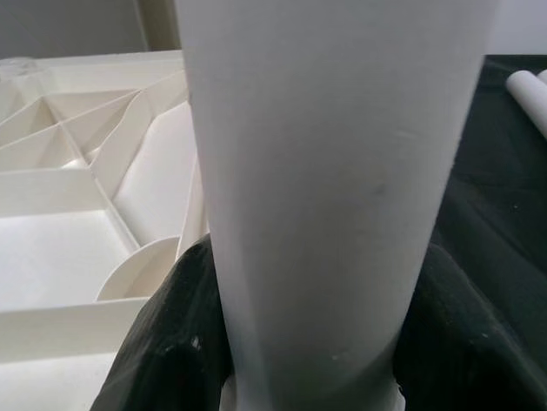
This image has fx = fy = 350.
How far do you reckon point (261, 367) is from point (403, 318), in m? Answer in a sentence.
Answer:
The distance from point (261, 367) to point (403, 318) is 0.026 meters.
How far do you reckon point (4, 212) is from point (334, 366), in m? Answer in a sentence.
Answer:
The distance from point (4, 212) to point (334, 366) is 0.241 meters.
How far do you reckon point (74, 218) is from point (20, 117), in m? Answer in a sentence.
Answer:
The distance from point (74, 218) to point (20, 117) is 0.146 meters.
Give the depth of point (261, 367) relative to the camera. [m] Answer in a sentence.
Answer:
Point (261, 367) is at a depth of 0.061 meters.
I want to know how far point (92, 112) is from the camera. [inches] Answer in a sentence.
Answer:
From where the picture was taken, point (92, 112) is about 11.7 inches away.
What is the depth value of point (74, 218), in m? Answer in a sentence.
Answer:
Seen from the camera, point (74, 218) lies at a depth of 0.222 meters.
